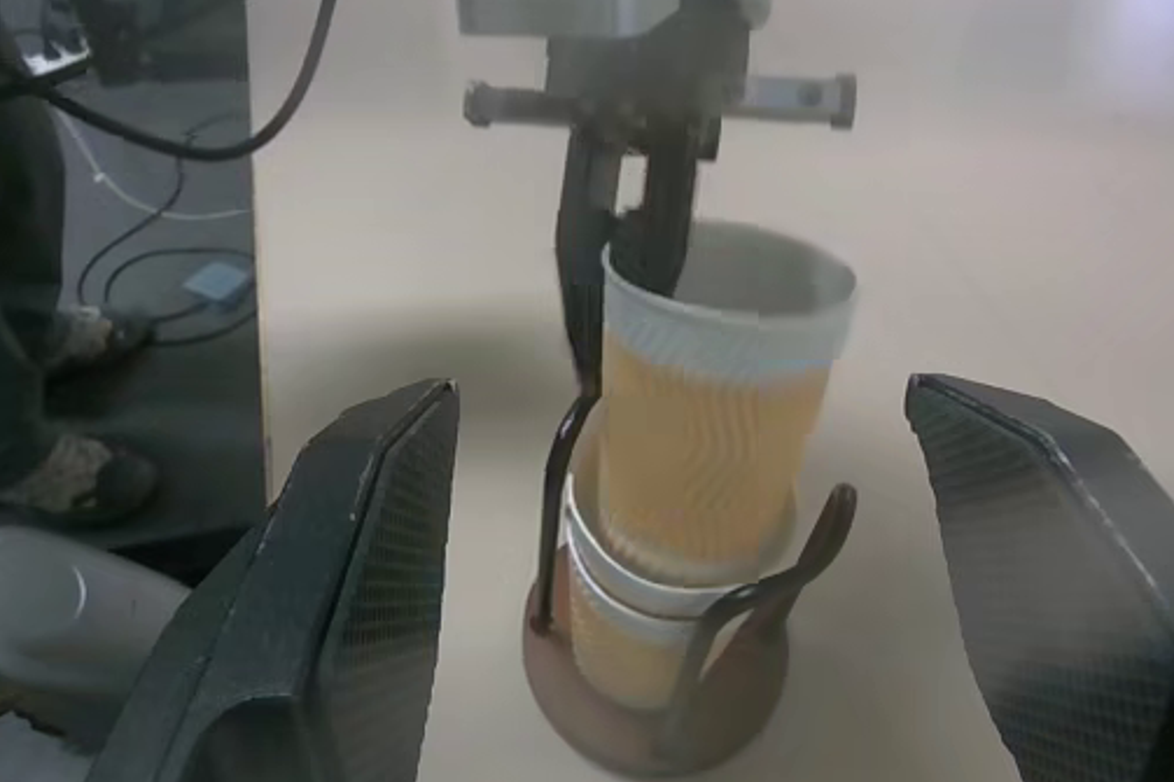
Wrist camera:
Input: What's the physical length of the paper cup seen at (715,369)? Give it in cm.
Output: 10.2 cm
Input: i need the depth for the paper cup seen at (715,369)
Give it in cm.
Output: 21.8 cm
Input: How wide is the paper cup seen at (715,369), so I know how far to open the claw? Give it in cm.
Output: 5.6 cm
